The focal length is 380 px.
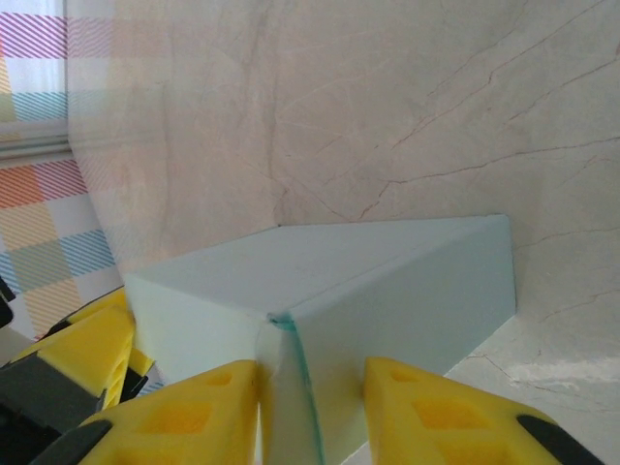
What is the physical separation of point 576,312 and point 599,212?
0.118 ft

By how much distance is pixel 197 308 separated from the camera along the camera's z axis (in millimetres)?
121

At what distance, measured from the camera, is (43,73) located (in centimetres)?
64.2

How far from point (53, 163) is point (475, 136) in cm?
92.0

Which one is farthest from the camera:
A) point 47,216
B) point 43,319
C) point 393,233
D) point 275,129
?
point 47,216

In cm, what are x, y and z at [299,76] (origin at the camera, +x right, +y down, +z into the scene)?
(-0.3, -8.5, 20.3)

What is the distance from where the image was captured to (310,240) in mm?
171

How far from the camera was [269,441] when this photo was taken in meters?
0.09

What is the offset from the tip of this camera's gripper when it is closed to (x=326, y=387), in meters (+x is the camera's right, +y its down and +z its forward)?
(0.004, 0.001, -0.004)

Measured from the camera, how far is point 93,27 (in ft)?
1.50

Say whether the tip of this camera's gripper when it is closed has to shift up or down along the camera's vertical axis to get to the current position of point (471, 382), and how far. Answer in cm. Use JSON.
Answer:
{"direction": "down", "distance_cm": 3.2}

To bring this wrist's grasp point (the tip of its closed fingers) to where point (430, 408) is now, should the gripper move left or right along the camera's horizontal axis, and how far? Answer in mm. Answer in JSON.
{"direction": "right", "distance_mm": 22}

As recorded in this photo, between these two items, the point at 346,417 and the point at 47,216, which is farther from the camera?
the point at 47,216

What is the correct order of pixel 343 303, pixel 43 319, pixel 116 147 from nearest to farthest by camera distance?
pixel 343 303, pixel 116 147, pixel 43 319

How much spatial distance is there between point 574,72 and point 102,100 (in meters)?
0.55

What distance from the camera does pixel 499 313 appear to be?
13.9cm

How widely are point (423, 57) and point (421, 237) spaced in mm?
72

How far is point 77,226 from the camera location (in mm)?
799

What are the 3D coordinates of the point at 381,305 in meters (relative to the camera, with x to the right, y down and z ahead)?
(0.020, 0.019, 0.100)

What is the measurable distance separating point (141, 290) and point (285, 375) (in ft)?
0.37

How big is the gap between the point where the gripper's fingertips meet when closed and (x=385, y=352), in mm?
22

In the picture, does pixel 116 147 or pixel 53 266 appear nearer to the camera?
pixel 116 147

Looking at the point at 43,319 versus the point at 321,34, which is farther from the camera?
the point at 43,319

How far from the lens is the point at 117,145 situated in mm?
511

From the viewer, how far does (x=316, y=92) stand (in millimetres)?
197

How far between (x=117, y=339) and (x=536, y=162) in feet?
0.65

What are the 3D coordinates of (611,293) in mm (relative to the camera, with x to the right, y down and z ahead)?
(97, 19, 120)
